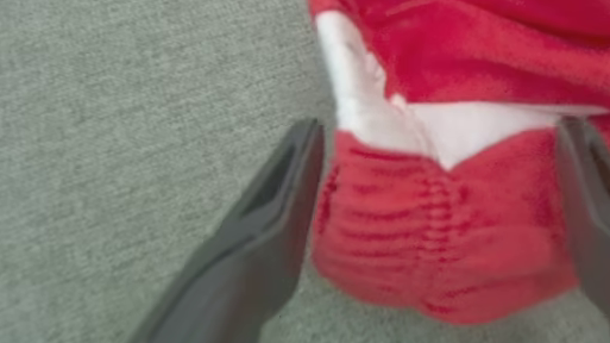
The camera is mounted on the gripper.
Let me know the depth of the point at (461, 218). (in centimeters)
9.1 centimeters or so.
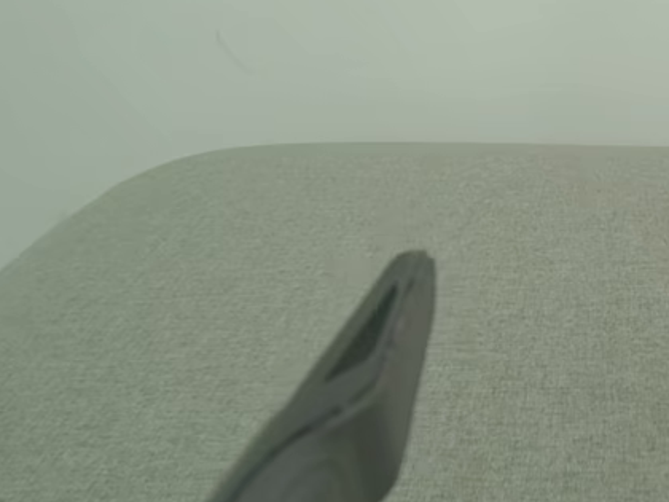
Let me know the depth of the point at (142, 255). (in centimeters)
44.1 centimeters or so.
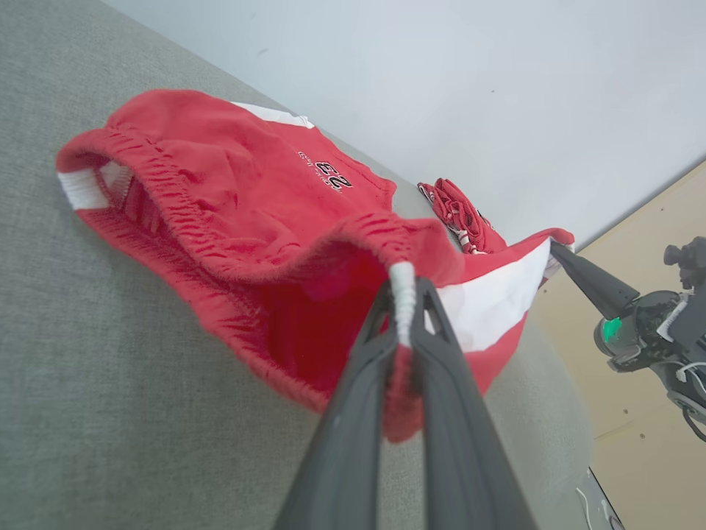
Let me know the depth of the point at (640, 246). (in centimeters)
111.9 centimeters or so.
